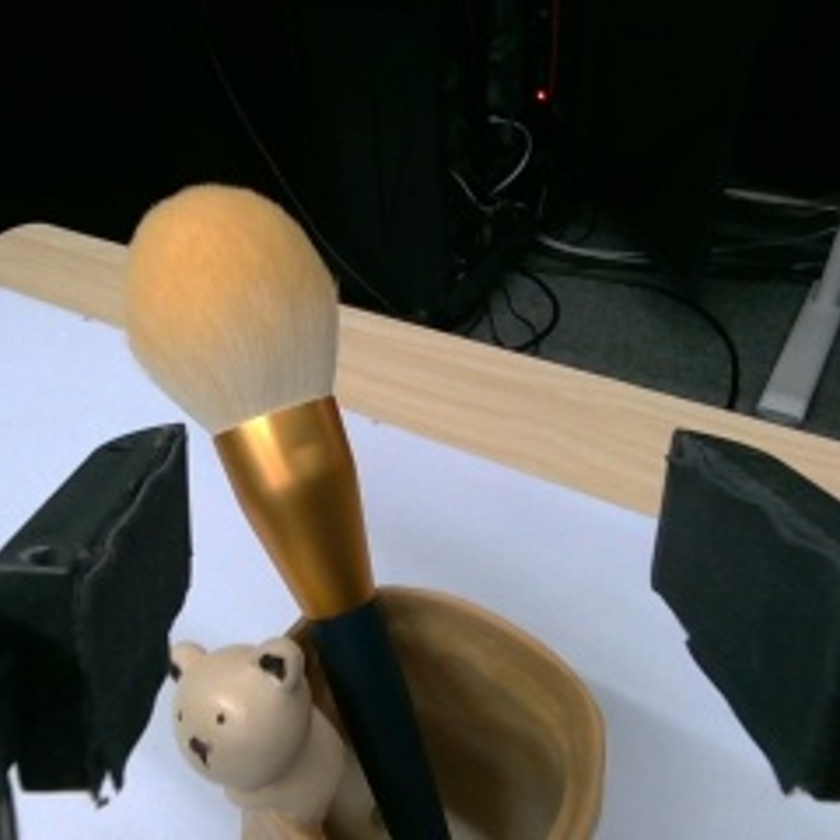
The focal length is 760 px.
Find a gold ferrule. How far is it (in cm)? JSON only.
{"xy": [285, 453], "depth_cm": 15.7}
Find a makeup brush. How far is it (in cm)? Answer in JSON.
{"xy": [229, 285], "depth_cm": 14.8}
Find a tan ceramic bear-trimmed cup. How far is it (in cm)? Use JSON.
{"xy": [505, 708], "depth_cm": 18.3}
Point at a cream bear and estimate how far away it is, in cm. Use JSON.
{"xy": [260, 743], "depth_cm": 13.9}
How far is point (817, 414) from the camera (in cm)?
123.3
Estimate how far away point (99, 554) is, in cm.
7.0
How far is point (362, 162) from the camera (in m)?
1.310
